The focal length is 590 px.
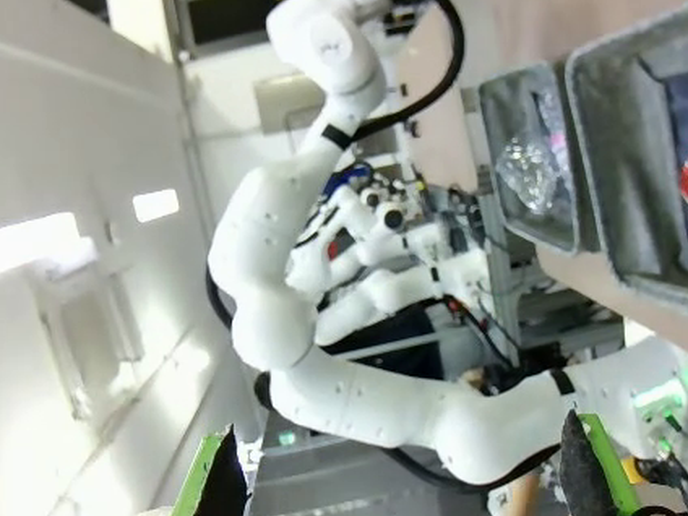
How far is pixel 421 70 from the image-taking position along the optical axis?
2070 millimetres

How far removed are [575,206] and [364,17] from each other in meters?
0.416

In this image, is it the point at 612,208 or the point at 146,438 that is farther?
the point at 146,438

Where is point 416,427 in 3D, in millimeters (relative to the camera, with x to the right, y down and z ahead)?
(102, 240, 815)

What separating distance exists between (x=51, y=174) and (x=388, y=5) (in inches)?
103.94

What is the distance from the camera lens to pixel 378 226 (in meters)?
1.904

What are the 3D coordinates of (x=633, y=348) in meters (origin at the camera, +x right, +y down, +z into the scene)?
(0.462, 0.142, 0.864)

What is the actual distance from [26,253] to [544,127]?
2.431m

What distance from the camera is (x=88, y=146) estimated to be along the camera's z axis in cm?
341.7

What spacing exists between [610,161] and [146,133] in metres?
4.573

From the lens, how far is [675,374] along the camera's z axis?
2.582 feet

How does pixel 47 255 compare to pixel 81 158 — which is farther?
pixel 81 158

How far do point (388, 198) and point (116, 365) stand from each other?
1.969m

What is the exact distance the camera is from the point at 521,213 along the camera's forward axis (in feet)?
2.841

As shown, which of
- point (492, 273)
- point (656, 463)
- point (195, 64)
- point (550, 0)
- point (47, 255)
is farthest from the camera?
point (195, 64)

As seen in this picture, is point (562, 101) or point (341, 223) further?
point (341, 223)

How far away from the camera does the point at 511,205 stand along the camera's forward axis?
87.1 centimetres

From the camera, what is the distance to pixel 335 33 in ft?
2.555

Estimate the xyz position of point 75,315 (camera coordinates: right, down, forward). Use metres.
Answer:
(-1.365, 0.282, 2.800)

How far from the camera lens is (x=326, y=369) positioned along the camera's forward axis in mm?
790

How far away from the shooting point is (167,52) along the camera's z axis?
18.287 ft

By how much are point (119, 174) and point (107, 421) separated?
1.753 meters

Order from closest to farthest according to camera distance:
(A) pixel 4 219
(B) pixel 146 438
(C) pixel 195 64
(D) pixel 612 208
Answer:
(D) pixel 612 208
(A) pixel 4 219
(B) pixel 146 438
(C) pixel 195 64
